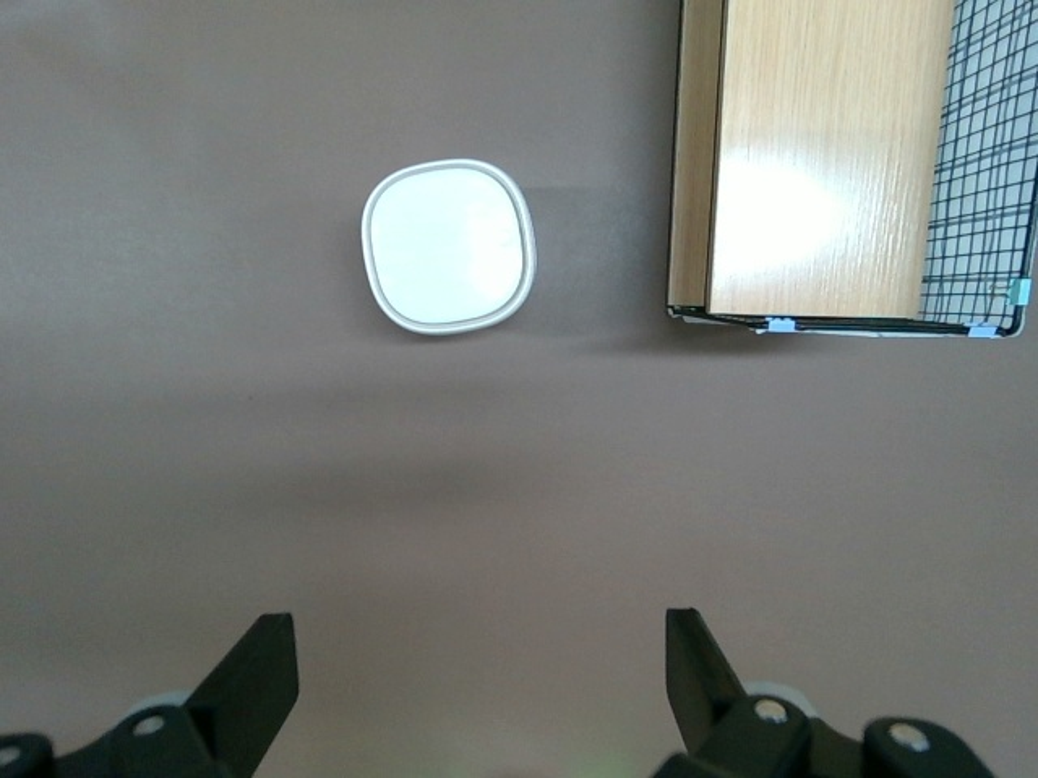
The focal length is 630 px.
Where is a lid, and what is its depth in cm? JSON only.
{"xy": [448, 230], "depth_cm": 48.2}
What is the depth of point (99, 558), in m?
0.674
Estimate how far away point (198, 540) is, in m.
0.668
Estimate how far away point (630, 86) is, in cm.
58.3
